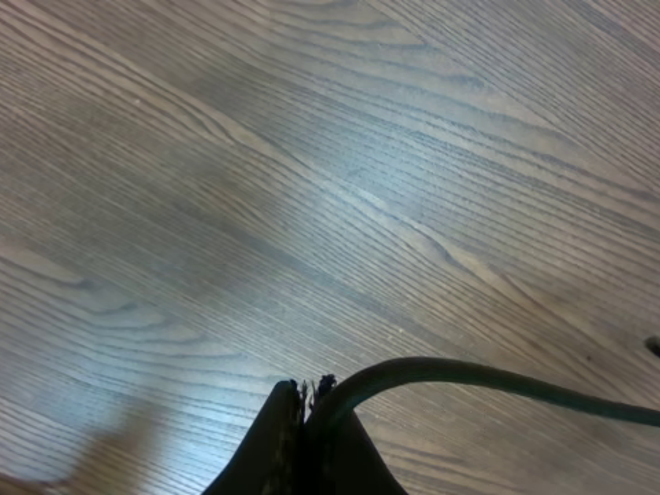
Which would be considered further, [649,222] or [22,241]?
[649,222]

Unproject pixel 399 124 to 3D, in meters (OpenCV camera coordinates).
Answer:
(0.053, -0.095, 0.348)

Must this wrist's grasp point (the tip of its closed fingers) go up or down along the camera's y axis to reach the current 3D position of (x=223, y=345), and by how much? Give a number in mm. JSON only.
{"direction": "down", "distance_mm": 46}

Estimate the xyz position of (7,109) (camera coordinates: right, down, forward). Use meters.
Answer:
(-0.232, -0.099, 0.310)

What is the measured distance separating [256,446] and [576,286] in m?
0.40

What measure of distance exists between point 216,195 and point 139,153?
0.210 ft

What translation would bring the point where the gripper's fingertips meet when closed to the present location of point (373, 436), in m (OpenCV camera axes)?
(0.042, 0.132, 0.298)

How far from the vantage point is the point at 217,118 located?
330 millimetres

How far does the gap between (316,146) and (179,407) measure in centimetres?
24.1

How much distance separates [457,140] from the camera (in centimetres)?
35.6

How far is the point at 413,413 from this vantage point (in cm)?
39.4

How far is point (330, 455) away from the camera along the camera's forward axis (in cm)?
6.5

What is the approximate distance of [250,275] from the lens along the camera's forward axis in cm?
35.4

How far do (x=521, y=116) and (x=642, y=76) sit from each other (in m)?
0.11

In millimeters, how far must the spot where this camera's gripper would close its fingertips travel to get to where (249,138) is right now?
273

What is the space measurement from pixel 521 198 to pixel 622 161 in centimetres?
9.1

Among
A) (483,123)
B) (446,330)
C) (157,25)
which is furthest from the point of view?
(446,330)

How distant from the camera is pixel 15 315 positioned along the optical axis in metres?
0.34

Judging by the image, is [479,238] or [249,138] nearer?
[249,138]

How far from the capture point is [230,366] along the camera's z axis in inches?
14.38

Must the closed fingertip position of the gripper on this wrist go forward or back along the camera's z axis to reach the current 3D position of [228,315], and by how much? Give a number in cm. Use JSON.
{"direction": "forward", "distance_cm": 26.2}

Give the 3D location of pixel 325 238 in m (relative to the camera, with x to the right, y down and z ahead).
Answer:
(-0.004, -0.007, 0.356)

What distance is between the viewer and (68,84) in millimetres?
312

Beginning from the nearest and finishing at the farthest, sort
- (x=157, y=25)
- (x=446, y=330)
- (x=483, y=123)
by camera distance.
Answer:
(x=157, y=25) < (x=483, y=123) < (x=446, y=330)

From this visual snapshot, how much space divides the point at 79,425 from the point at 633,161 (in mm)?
508

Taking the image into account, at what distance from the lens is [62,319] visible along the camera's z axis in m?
0.34
